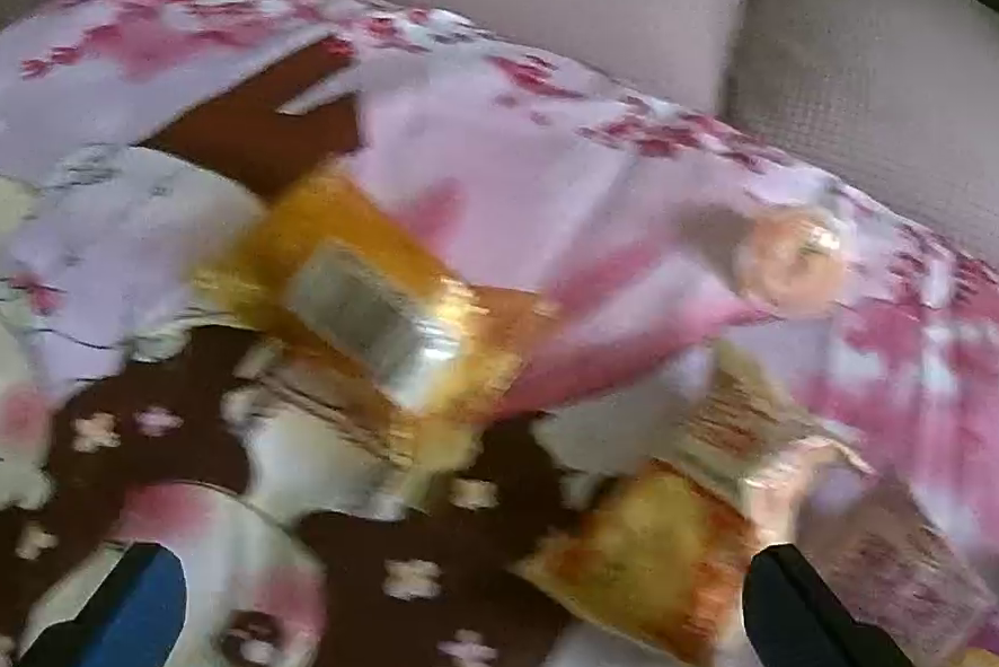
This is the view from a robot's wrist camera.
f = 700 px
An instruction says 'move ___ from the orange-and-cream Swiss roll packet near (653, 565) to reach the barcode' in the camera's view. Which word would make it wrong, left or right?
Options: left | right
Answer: right
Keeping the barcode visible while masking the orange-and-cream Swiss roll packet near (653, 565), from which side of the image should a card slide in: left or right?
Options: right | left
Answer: right
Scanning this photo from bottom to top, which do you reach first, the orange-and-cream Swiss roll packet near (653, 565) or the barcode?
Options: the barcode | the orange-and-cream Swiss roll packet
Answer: the orange-and-cream Swiss roll packet
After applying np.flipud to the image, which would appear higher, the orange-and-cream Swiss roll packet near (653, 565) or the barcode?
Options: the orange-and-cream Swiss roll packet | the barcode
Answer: the orange-and-cream Swiss roll packet
